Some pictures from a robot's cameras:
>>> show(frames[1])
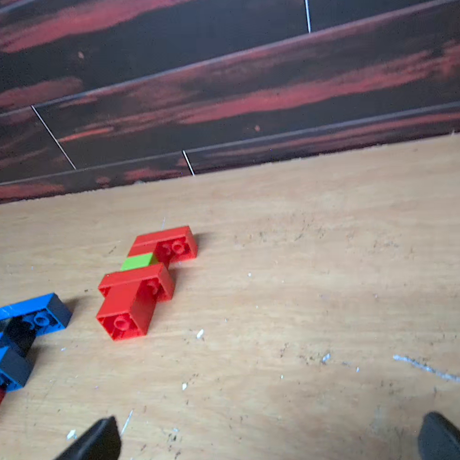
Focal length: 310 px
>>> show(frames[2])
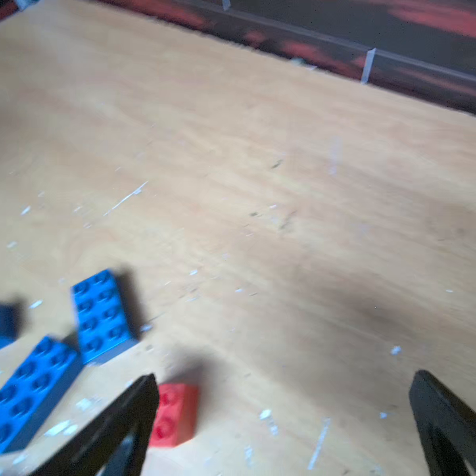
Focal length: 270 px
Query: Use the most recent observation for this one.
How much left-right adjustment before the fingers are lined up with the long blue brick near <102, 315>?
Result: Relative to the jaws, the side-to-side position of the long blue brick near <102, 315> is 13.6 centimeters to the left.
